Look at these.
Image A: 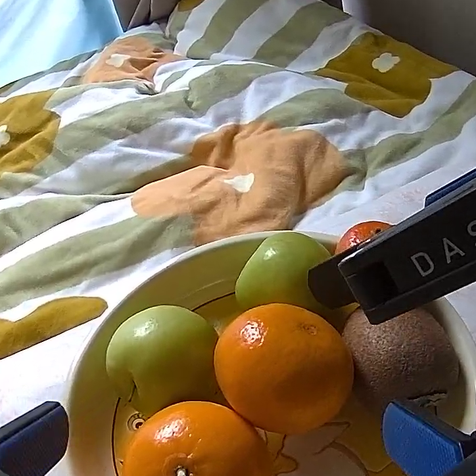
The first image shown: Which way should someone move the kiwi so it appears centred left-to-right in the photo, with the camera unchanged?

left

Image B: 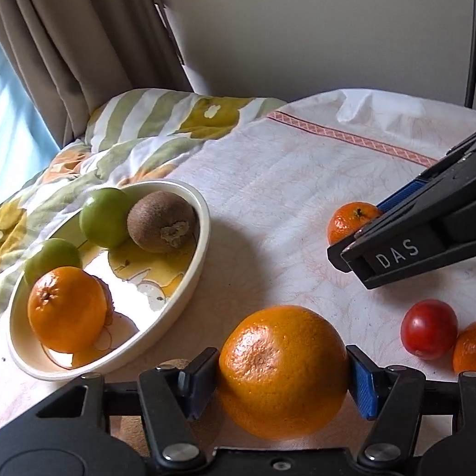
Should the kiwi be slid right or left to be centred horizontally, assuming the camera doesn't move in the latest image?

right

